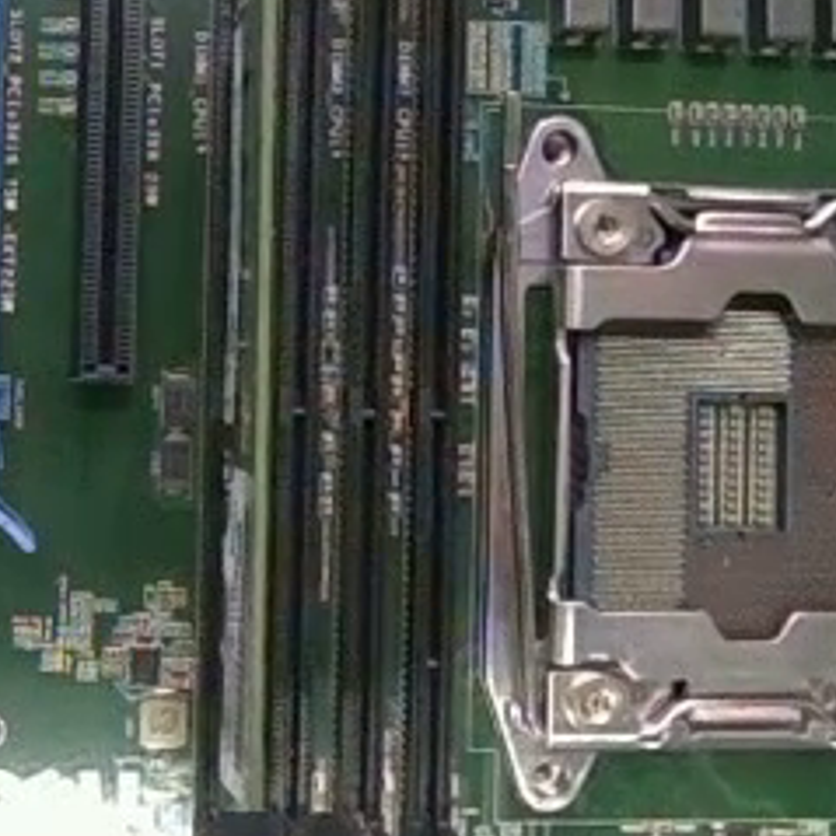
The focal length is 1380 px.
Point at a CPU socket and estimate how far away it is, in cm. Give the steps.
Location: (746, 456)
Opposite edges: (748, 190), (748, 746)
Apparent span = 746 - 190 = 556 px
True span: about 8.4 cm
Depth = focal length * true span / apparent span = 1380 * 8.4 / 556 = 20.8 cm
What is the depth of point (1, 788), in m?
0.20
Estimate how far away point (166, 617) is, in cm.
20.3
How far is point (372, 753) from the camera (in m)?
0.20
